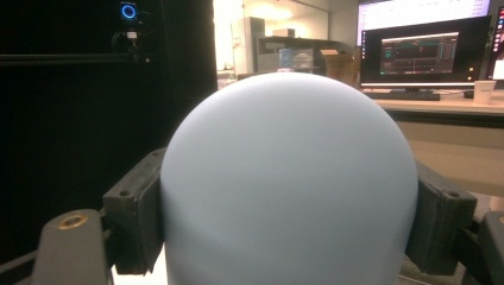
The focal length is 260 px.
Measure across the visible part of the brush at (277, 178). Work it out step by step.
Real size ≈ 7.4 cm
Opposite edges: (161, 178), (417, 178)
Size in pixels = 417 − 161 = 256 px
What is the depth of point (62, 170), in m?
1.095
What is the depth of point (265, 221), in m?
0.066
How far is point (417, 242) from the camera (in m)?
0.074
